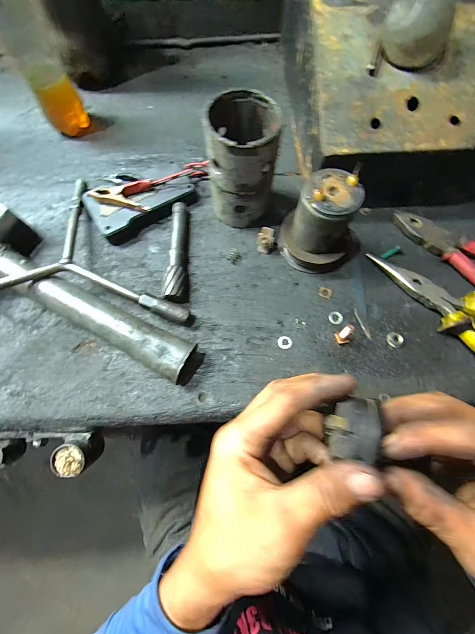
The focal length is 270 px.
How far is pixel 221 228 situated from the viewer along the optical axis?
0.320 m

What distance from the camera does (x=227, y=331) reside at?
0.923 ft

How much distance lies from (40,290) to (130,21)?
44.9 centimetres

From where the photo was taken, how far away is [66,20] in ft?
1.129

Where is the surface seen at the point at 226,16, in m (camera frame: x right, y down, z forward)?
(-0.017, -0.475, 0.432)

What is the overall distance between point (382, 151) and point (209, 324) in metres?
0.236

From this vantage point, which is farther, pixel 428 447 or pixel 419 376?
pixel 419 376

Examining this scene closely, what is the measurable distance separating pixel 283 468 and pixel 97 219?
0.311m

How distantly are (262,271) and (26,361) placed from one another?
0.849 feet

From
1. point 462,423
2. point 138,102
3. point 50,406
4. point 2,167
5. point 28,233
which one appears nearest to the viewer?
point 462,423

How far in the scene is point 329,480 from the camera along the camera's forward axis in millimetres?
154

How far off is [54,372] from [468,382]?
1.310 feet

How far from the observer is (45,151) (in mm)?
364

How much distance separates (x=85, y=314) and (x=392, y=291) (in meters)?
0.312

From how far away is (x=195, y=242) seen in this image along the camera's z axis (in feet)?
1.025

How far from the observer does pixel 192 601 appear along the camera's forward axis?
164 millimetres

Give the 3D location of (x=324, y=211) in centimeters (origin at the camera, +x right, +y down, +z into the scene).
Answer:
(7.4, -8.8, 22.9)

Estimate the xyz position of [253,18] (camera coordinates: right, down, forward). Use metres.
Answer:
(0.025, -0.473, 0.432)

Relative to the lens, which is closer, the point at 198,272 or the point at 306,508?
the point at 306,508

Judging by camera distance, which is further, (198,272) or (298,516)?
(198,272)

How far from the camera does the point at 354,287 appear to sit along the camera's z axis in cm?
29.4

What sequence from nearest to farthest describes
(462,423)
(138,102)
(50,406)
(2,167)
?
(462,423) → (50,406) → (2,167) → (138,102)

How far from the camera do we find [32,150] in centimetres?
36.7
